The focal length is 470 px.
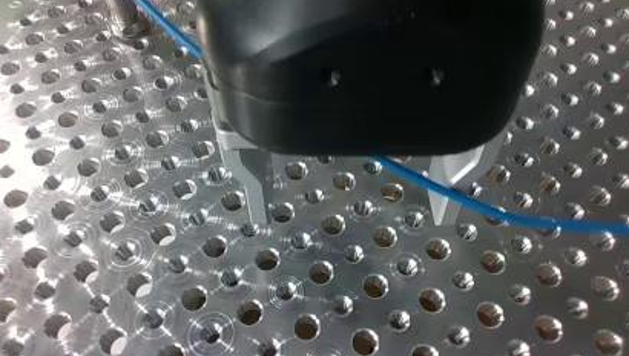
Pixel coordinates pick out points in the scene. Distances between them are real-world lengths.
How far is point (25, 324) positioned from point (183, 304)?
5.2cm

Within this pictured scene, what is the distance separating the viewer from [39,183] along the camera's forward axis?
0.18 metres

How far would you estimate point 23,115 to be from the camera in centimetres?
20.3

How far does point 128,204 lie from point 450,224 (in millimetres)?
124

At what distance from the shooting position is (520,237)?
0.18 metres

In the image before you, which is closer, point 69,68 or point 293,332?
point 293,332

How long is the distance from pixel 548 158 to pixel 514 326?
0.08 meters

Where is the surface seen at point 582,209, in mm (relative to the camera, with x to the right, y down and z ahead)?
(106, 12, 184)

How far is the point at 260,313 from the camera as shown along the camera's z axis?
0.16 metres

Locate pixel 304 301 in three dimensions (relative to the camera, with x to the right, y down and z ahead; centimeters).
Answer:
(-0.3, 4.3, 16.2)

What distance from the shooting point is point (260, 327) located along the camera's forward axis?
0.514ft

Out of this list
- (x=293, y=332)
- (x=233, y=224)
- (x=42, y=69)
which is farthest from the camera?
(x=42, y=69)

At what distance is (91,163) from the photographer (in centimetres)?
19.1

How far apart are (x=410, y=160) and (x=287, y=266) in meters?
0.07

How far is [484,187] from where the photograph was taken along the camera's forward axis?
0.19 metres

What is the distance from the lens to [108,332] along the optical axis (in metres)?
0.15

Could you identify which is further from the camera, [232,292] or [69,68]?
[69,68]

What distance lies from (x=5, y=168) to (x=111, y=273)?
0.07 m

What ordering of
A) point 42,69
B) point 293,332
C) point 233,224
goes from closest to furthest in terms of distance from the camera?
1. point 293,332
2. point 233,224
3. point 42,69

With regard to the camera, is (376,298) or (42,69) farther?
(42,69)

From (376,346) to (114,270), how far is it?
0.10 meters

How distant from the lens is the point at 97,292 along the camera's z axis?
162mm

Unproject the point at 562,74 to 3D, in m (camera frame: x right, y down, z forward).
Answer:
(0.117, -0.049, 0.222)
